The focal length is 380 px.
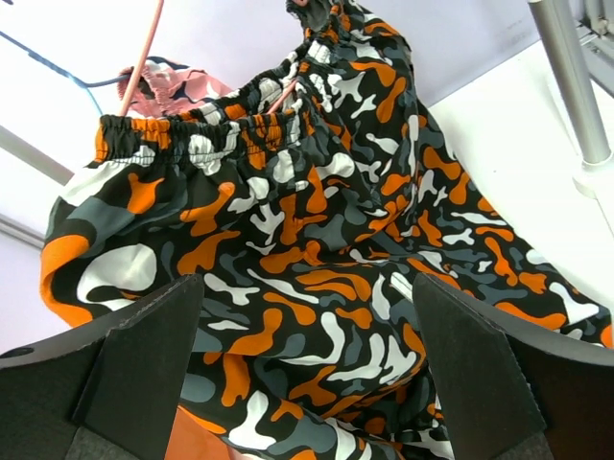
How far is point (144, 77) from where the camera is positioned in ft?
1.372

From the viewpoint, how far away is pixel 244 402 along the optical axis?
0.717 feet

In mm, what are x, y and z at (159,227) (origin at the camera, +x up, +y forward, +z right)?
(4, 211, -85)

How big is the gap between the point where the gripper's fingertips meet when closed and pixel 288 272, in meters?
0.144

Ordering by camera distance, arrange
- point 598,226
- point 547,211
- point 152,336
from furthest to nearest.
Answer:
point 547,211 > point 598,226 > point 152,336

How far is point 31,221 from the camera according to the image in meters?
0.878

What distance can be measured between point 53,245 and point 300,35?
53.9 cm

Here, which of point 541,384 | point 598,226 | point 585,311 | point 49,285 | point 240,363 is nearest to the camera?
point 541,384

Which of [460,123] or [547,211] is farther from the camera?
[460,123]

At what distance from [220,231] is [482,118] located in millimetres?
512

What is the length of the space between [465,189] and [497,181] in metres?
0.055

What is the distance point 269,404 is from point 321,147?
0.630 feet

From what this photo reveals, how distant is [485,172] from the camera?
0.535 meters

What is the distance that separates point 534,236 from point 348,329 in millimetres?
295

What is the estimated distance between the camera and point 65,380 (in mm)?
67

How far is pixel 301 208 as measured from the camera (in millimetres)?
295

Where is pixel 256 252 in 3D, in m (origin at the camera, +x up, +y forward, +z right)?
(-0.014, 0.279, -0.040)

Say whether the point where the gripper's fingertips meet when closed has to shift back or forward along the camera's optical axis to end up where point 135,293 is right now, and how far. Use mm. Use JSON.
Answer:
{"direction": "forward", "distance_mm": 45}

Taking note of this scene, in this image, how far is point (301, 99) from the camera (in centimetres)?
29.1

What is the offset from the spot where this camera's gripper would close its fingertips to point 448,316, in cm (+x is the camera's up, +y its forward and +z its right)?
(-0.6, -3.6, 4.3)

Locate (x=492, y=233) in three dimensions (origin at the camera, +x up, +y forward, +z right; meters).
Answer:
(0.001, 0.459, 0.223)

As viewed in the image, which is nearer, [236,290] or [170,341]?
[170,341]

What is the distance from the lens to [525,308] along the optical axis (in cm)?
35.8

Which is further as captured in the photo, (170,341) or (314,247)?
(314,247)

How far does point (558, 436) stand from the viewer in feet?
0.212

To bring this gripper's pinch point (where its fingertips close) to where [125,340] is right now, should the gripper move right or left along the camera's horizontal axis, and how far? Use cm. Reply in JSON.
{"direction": "left", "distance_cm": 4.2}

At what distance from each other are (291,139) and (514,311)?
0.267 metres
